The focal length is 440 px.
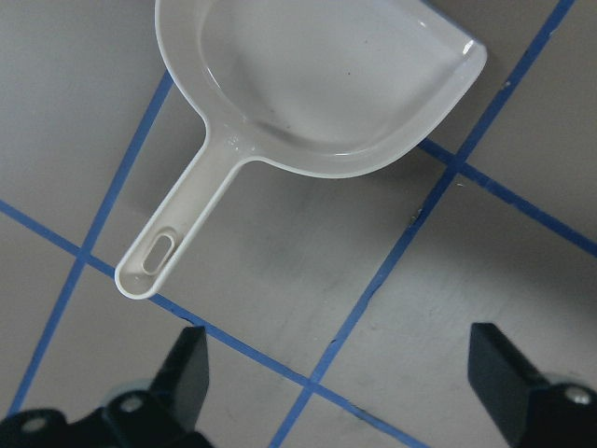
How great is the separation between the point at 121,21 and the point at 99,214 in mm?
161

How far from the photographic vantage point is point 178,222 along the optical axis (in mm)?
292

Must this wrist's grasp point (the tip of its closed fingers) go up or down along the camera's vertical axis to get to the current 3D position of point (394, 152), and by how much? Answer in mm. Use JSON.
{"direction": "up", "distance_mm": 90}

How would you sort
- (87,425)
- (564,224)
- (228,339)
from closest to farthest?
(87,425) < (564,224) < (228,339)

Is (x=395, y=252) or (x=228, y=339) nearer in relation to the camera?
(x=395, y=252)

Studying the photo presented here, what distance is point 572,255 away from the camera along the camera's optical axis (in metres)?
0.364

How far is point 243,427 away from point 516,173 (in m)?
0.336

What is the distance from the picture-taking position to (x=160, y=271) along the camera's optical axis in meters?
0.294

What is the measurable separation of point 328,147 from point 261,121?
5.8 centimetres

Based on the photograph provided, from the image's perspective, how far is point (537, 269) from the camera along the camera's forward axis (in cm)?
36.8

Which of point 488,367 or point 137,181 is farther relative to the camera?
point 137,181

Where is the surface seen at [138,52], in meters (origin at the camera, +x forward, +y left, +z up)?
(0.355, 0.137, 0.139)

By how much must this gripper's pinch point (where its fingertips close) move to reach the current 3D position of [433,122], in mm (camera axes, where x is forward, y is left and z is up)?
(161, -82, 112)

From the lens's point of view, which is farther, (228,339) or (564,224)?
(228,339)

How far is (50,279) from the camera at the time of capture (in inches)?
15.69

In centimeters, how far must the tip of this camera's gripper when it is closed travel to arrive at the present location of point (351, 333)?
24.1

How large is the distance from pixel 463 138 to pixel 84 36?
0.318 meters

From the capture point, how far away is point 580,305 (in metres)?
0.372

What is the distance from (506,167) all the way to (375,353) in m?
0.194

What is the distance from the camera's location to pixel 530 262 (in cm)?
36.7

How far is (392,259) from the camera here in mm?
374

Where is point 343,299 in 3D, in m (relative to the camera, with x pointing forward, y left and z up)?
(0.384, -0.033, -0.067)

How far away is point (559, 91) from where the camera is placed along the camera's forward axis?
33.9 cm

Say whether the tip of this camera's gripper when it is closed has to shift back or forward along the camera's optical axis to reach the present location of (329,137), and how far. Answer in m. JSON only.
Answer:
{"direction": "forward", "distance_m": 0.192}

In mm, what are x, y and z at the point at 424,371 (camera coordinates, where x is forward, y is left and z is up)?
(394, -107, -134)

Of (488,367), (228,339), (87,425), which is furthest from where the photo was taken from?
(228,339)

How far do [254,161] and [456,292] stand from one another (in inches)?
8.12
